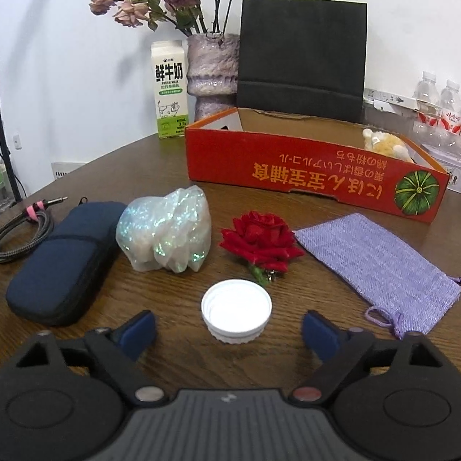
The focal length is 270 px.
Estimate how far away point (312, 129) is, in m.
0.453
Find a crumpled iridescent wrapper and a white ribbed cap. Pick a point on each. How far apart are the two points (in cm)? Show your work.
Crumpled iridescent wrapper: pixel (166, 233), depth ≈ 16.7 cm
White ribbed cap: pixel (236, 311), depth ≈ 15.2 cm
Gap across the image ≈ 6.3 cm
Depth gap = 16.7 − 15.2 = 1.5 cm
Total distance = √(gap across the image² + depth gap²) = √(6.3² + 1.5²) = 6.5 cm
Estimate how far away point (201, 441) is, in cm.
4.2
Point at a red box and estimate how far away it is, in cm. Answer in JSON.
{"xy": [305, 172], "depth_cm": 28.9}
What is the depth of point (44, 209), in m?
0.266
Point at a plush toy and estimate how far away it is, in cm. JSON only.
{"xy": [386, 143], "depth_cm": 25.1}
